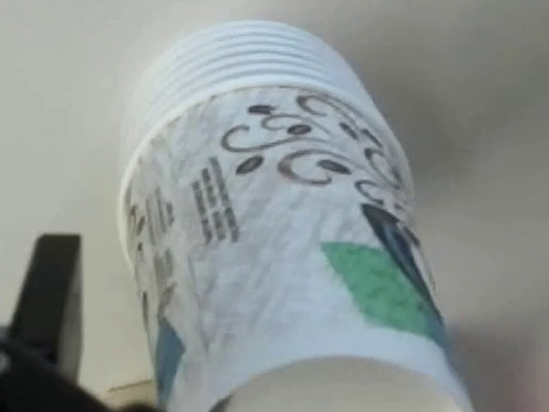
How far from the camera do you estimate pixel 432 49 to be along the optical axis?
330 mm

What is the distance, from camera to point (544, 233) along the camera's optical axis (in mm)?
369

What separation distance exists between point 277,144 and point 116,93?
0.347ft

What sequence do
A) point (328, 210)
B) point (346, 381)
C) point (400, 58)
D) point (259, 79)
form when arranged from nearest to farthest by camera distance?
point (346, 381), point (328, 210), point (259, 79), point (400, 58)

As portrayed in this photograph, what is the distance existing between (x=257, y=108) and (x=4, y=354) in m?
0.150

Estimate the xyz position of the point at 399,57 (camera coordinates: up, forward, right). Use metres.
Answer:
(0.051, 0.330, 0.042)

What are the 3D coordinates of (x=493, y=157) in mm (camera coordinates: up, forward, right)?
(18, 352, 77)

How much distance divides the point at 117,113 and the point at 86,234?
0.166 ft

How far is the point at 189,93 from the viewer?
0.271 m

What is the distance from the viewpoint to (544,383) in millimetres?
401

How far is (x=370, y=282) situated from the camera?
0.202m

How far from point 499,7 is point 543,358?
0.148m

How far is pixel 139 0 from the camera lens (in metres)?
0.310

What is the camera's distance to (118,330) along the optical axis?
37.1 cm

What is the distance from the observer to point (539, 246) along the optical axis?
14.62 inches

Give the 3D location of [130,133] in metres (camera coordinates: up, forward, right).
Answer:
(0.024, 0.302, -0.047)

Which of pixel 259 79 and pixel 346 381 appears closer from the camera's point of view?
pixel 346 381

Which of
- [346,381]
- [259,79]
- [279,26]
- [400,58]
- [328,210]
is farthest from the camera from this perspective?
[400,58]

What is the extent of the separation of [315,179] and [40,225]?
153 mm

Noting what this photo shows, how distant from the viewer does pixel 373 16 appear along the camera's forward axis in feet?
1.057

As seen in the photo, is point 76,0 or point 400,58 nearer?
point 76,0

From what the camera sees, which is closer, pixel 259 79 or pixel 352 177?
pixel 352 177

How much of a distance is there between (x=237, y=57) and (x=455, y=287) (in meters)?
0.146
